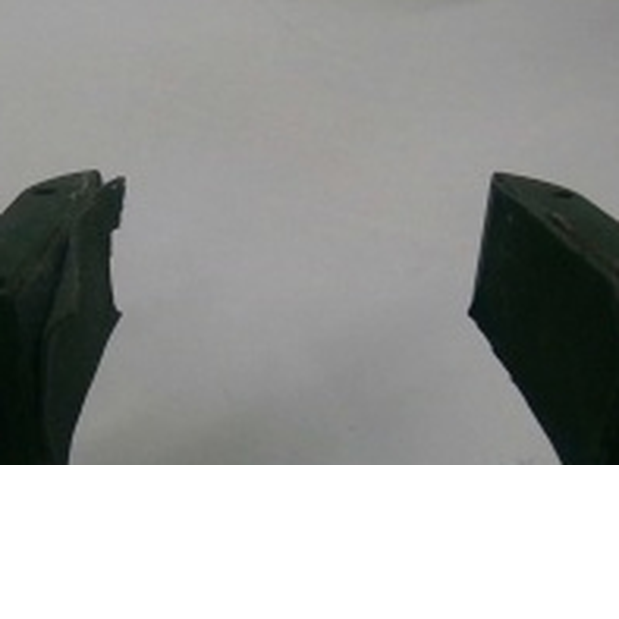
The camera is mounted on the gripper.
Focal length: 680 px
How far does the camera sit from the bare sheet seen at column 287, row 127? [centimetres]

21.3 centimetres

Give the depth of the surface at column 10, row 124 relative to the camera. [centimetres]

19.7 centimetres

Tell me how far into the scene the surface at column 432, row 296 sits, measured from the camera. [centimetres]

17.5 centimetres

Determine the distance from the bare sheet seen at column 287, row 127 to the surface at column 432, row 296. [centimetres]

7.3 centimetres

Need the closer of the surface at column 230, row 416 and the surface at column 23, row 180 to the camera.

The surface at column 230, row 416

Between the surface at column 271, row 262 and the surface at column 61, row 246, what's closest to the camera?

The surface at column 61, row 246

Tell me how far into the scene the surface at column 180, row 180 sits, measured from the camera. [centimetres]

19.1 centimetres

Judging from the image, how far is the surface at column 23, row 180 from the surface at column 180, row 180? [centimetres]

4.3 centimetres

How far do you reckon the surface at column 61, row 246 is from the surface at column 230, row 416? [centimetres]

7.0 centimetres

